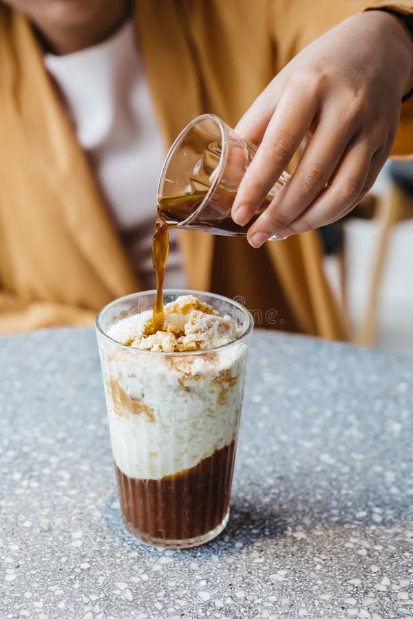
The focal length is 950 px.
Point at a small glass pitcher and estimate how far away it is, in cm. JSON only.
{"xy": [207, 177], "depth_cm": 50.2}
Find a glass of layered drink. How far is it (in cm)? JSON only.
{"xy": [174, 410], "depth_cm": 49.1}
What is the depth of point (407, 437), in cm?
61.4
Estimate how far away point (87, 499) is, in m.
0.55
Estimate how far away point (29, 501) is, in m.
0.55
